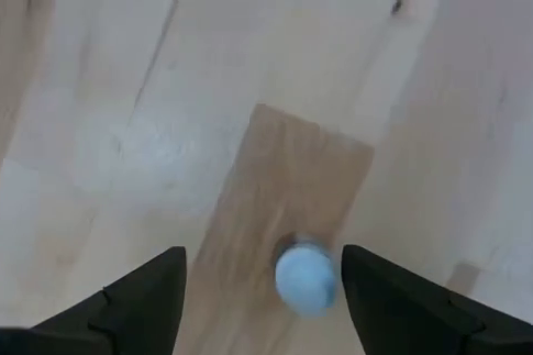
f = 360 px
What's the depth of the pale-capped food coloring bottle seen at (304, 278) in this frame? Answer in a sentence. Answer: The camera is separated from the pale-capped food coloring bottle seen at (304, 278) by 10.8 cm.
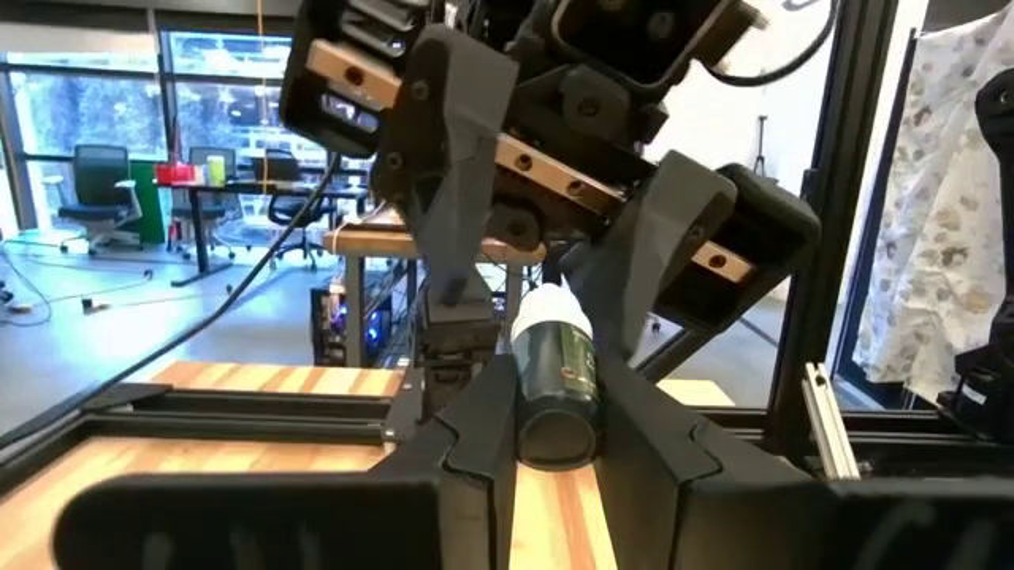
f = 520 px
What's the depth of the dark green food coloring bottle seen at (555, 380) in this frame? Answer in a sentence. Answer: The camera is separated from the dark green food coloring bottle seen at (555, 380) by 8.8 cm.
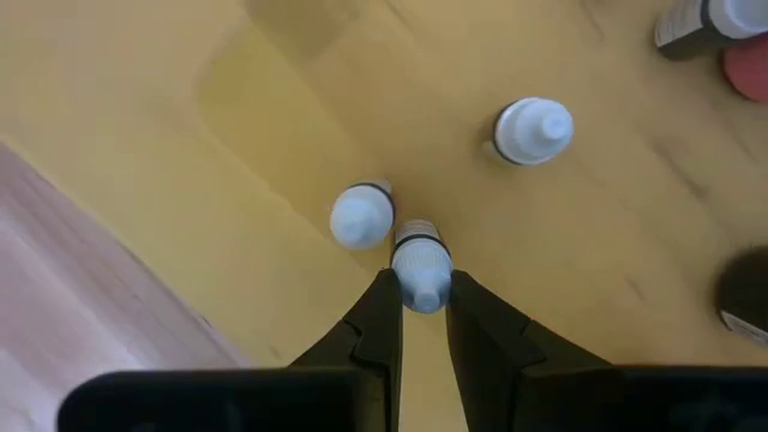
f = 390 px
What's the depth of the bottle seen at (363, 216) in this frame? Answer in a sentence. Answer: The camera is separated from the bottle seen at (363, 216) by 10.1 cm.
